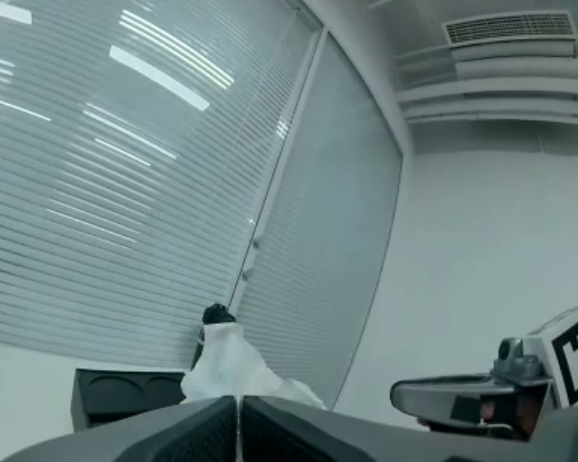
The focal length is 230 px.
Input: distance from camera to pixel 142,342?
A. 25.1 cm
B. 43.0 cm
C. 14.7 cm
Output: B.
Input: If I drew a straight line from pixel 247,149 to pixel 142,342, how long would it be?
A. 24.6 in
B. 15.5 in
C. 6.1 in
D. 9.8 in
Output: A.
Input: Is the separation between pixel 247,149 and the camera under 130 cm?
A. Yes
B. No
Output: A.
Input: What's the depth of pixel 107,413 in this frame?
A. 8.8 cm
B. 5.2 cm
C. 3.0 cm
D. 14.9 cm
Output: D.
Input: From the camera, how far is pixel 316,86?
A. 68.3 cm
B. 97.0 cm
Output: B.
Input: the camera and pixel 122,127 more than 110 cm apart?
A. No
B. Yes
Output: A.
